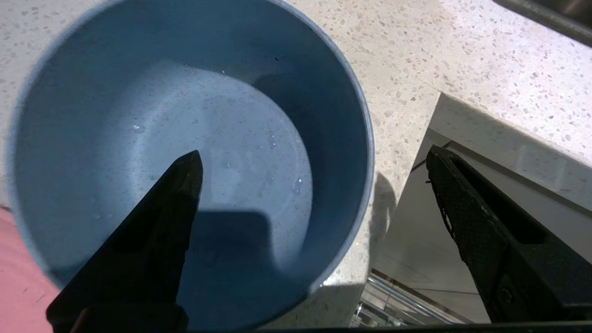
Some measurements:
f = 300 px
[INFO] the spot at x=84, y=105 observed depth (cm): 14.4
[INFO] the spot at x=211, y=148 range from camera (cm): 17.7
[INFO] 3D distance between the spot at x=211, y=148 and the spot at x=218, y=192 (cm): 2.7
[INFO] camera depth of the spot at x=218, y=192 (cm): 17.3
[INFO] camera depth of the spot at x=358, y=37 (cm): 23.0
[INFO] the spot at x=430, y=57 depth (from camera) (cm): 23.1
